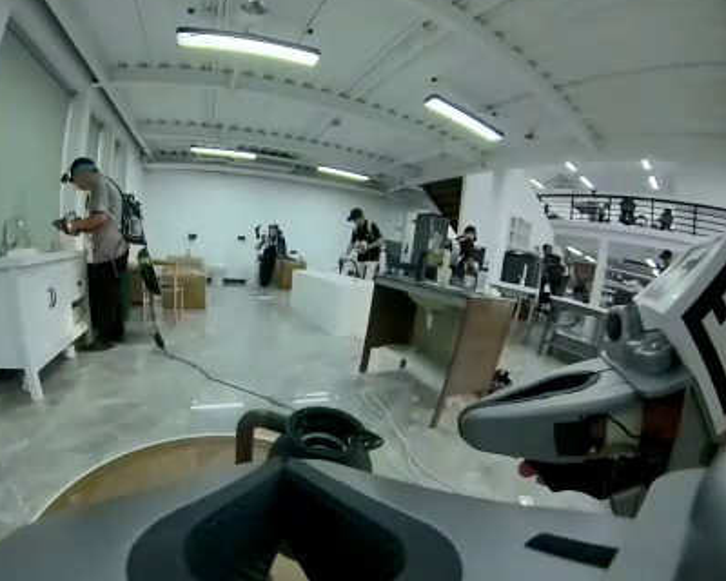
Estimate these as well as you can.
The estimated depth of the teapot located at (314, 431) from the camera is 0.318 m.
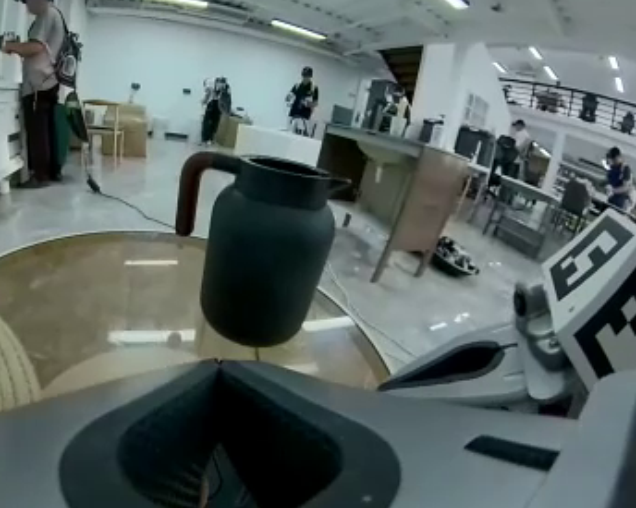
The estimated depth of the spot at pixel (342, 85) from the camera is 5.847 m.
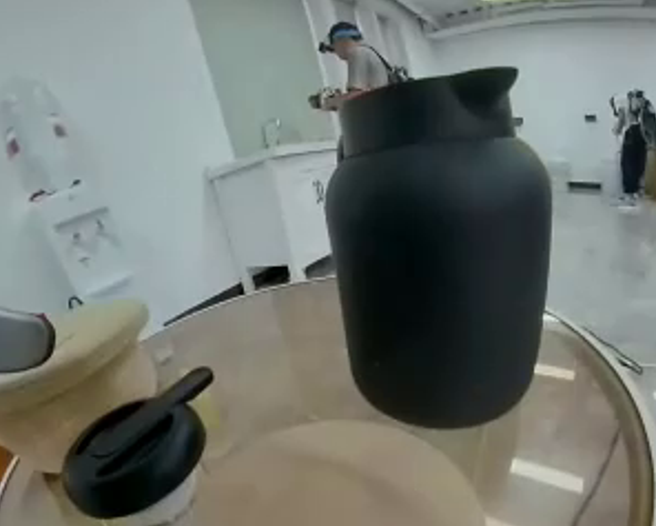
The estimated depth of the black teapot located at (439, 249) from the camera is 0.162 m.
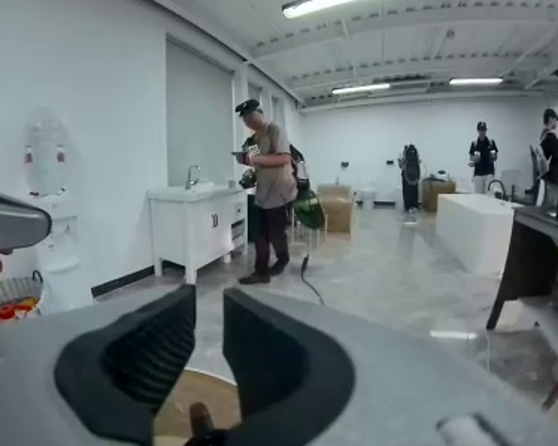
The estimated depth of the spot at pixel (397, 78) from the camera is 4.383 m.
